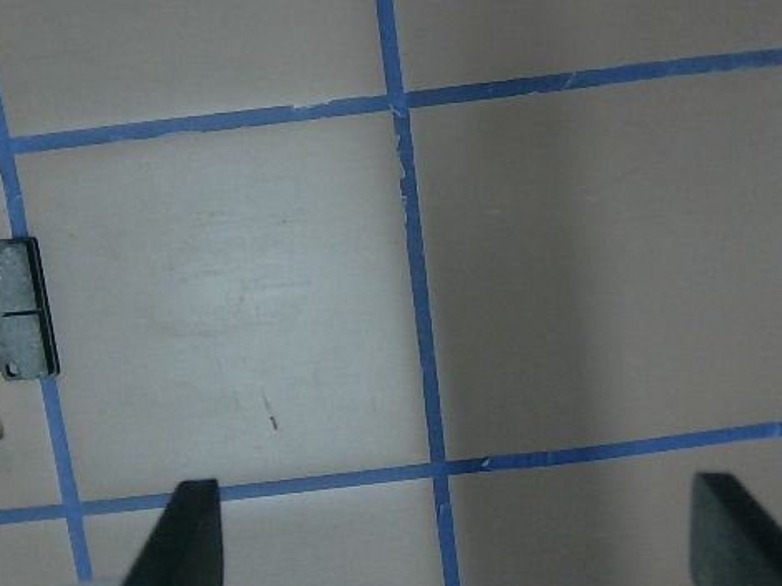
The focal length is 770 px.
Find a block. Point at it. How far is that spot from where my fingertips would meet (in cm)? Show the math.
Where the fingertips would meet: at (451, 491), depth ~ 16.0 cm
Block: at (19, 307), depth ~ 47.2 cm
Ahead = object depth - fingertip depth = 47.2 - 16.0 = 31.2 cm
Right of the fingertips ~ -24.0 cm
Down from the fingertips ~ -0.1 cm
Straight-line distance = sqrt(ahead**2 + right**2 + down**2) = sqrt(31.2**2 + (-24.0)**2 + (-0.1)**2) = 39.4 cm
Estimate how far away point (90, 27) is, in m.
0.453
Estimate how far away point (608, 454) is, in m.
0.503
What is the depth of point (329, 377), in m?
0.491
